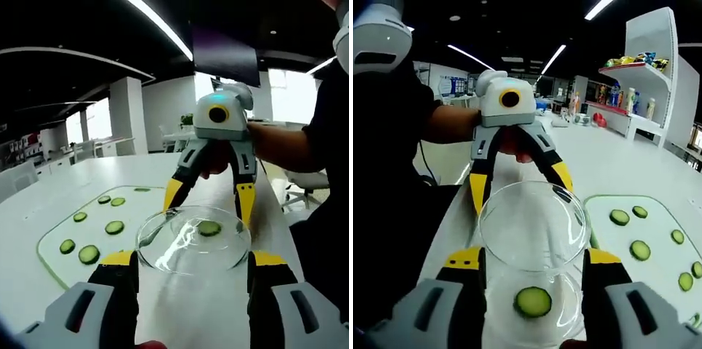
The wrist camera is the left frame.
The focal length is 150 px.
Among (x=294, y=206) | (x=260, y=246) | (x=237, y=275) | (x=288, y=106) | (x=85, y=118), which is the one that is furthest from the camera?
(x=85, y=118)

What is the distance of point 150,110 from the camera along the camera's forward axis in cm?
511.9

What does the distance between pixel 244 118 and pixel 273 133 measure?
115 millimetres

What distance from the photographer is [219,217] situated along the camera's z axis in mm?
153

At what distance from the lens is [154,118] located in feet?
16.903

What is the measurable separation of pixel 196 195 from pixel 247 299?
0.774ft

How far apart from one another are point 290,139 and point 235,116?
166 millimetres

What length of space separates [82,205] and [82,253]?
19.5 cm

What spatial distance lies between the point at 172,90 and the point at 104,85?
2.342 meters

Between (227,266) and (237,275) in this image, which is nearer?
(227,266)

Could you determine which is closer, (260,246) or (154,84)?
(260,246)

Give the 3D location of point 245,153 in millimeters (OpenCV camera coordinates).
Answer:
(94, -28, 189)

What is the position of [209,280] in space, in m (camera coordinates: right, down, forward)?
(0.032, 0.108, 0.127)

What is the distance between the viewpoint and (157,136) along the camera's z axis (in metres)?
5.317

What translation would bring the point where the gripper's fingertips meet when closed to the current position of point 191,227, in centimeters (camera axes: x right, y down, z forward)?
(0.5, 0.1, 2.7)

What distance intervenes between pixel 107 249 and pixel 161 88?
553.5 cm

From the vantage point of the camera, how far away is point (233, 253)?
0.111 m

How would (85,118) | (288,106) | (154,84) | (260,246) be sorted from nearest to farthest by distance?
(260,246) → (288,106) → (154,84) → (85,118)

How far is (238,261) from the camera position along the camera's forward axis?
0.101m

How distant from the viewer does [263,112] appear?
381.7cm

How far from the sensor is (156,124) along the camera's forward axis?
5.201m

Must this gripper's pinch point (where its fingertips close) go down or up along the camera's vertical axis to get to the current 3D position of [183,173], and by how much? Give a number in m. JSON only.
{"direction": "up", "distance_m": 0.053}

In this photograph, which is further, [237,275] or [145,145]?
[145,145]

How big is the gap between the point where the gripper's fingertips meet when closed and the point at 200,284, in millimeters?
59

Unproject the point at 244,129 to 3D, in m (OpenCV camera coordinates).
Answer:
(0.093, -0.062, 0.187)

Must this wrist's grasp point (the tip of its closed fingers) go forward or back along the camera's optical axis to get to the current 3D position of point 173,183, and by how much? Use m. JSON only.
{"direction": "forward", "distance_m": 0.073}

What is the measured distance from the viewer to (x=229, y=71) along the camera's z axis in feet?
2.416
